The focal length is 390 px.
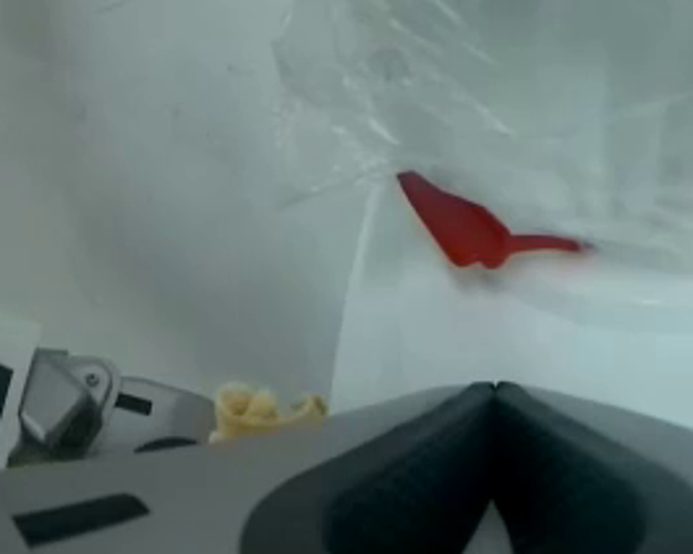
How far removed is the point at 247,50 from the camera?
0.268m

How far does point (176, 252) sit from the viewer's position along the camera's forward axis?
0.363 m

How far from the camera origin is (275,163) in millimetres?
310

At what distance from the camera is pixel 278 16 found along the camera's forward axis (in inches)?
9.89

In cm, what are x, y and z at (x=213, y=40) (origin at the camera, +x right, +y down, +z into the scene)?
(-10.7, -16.4, 26.8)

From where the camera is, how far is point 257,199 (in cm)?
33.0

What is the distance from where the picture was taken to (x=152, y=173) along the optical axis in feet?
1.095

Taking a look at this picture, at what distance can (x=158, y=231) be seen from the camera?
359 millimetres

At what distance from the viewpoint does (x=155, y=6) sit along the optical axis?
26.1 centimetres

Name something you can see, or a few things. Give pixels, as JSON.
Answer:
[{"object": "cloth", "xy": [260, 403]}]
